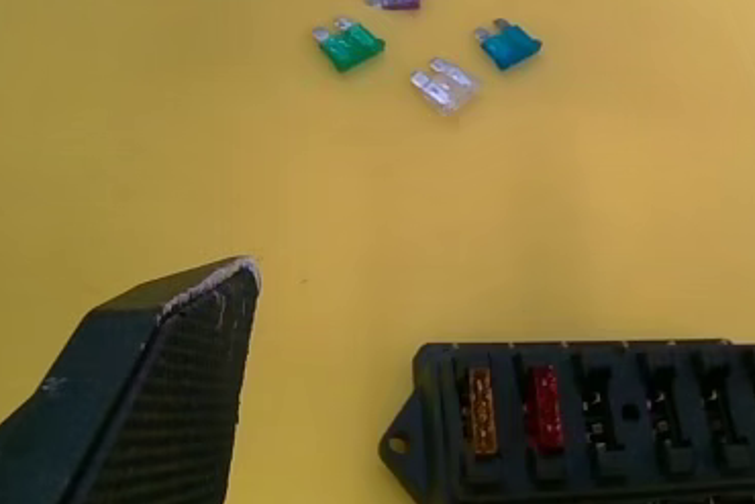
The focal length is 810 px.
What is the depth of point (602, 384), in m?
0.188
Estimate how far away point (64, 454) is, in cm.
6.1
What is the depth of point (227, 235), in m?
0.211
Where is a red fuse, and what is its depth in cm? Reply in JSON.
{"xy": [543, 402], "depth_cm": 18.0}
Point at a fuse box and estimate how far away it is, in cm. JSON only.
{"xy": [521, 443], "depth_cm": 17.8}
